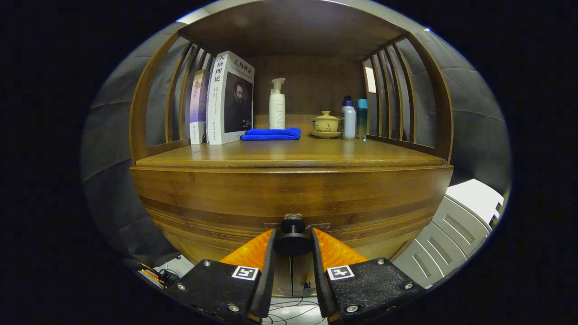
Q: depth of the point at (367,164)
Use mm. Return JSON.
A: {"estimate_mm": 160}
Q: how far apart the point at (280,58) and the point at (182,113)
Use mm. Return JSON.
A: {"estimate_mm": 390}
Q: Give the depth of the point at (280,58) relative to the camera. Use mm. Return JSON.
A: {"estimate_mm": 379}
Q: please estimate depth for the point at (182,113)
Use mm. Return JSON.
A: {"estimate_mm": 255}
Q: Can you tell how far the point at (260,225) is from the camera in mm? Return JSON.
A: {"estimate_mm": 166}
Q: i need the depth for the point at (371,136)
Use mm. Return JSON.
A: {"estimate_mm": 416}
